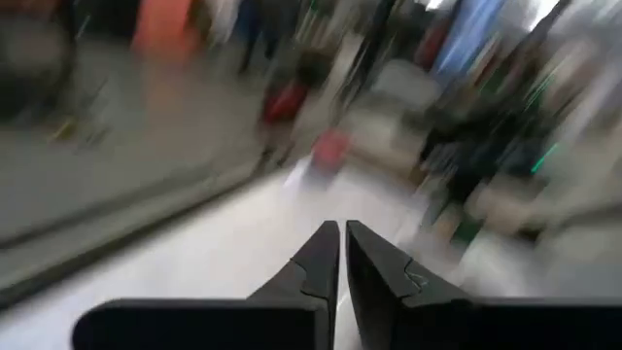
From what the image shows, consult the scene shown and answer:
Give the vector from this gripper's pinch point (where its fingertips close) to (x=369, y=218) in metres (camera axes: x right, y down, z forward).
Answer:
(0.098, 0.059, 0.501)

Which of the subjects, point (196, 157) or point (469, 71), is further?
point (196, 157)

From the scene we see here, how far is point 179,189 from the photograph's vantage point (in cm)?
189.9

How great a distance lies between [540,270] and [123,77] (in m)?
3.795

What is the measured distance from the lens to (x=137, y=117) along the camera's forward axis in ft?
8.488

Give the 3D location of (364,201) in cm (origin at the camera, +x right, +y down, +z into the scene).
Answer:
(10.7, 5.0, 66.1)

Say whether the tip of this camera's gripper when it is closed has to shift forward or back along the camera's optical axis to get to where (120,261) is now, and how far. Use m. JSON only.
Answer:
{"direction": "forward", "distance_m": 0.282}

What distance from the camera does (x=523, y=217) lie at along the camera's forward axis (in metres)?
0.694

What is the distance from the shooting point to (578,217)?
0.624 meters

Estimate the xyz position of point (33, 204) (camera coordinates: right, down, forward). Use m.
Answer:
(-1.350, 0.128, 1.501)

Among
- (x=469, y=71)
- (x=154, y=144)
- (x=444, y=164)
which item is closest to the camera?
(x=444, y=164)

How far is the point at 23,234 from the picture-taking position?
1.345 metres

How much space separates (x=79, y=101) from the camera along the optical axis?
97.07 inches

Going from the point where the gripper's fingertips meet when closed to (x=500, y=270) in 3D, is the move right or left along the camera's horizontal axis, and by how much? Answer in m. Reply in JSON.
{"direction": "right", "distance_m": 0.326}

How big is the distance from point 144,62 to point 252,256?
420.8 cm

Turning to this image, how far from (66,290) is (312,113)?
334.9 cm

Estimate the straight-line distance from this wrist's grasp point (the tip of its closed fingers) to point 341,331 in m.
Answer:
0.319

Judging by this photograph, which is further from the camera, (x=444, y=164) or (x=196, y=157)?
(x=196, y=157)

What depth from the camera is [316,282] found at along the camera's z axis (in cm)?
6.4

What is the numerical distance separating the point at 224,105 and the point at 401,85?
257.3 centimetres

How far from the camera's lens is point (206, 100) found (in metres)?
3.301

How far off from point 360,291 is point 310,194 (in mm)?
551

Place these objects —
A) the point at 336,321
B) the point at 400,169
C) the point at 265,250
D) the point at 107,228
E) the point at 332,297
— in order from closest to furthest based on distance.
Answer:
the point at 332,297
the point at 336,321
the point at 265,250
the point at 400,169
the point at 107,228

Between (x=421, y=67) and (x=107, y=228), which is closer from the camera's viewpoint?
(x=421, y=67)

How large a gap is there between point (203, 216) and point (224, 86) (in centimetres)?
371.1

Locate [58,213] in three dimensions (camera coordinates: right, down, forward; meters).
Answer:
(-1.220, 0.169, 1.491)

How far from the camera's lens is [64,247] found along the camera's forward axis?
4.379 ft
